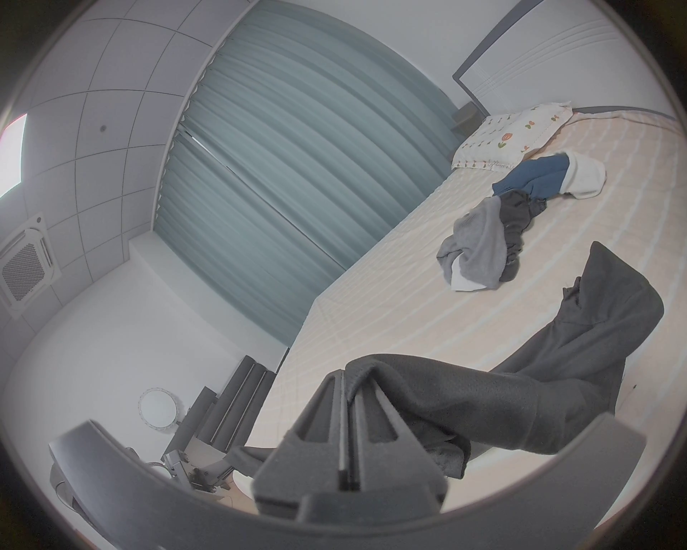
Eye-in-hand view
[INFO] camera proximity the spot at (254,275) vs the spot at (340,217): spot at (340,217)
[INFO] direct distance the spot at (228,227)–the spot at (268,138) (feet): 3.4
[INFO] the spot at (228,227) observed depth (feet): 6.0
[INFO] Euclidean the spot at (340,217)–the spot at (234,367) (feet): 7.7
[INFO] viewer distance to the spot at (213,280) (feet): 7.5
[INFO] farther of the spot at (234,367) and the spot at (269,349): spot at (269,349)
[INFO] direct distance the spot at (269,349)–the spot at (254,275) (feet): 3.8
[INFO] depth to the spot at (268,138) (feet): 4.3
